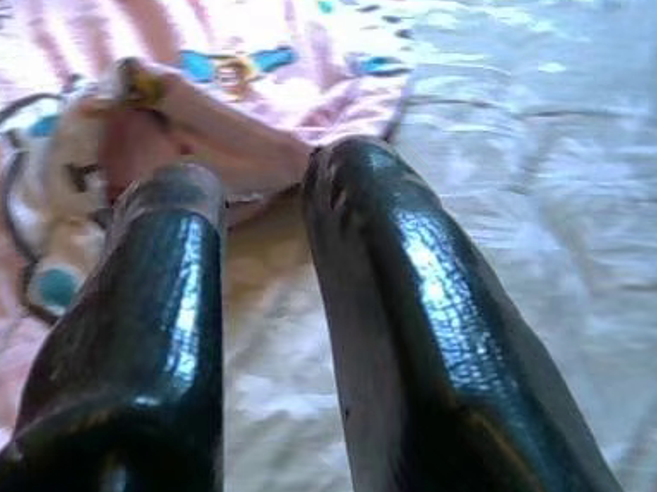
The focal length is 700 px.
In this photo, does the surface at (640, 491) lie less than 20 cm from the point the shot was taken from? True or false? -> False
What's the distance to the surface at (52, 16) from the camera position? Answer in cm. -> It's about 68.5 cm away.
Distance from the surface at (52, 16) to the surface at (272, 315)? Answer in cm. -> It's about 43.2 cm.
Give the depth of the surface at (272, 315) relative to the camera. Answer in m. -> 0.475 m, roughly.
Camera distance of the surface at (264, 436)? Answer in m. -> Close to 0.413 m.
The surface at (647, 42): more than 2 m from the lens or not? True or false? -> False
